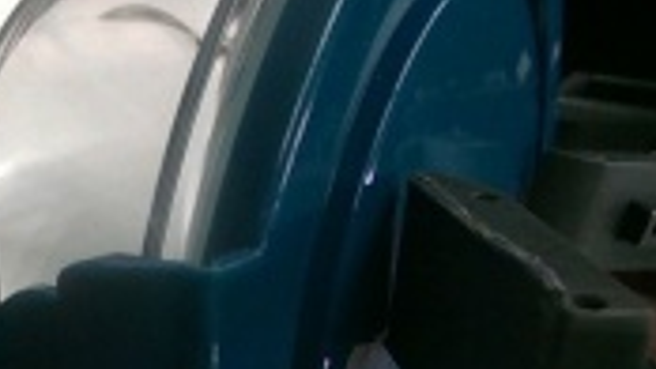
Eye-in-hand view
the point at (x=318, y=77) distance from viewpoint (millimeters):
86
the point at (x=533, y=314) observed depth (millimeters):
86
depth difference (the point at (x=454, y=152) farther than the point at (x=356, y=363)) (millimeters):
28
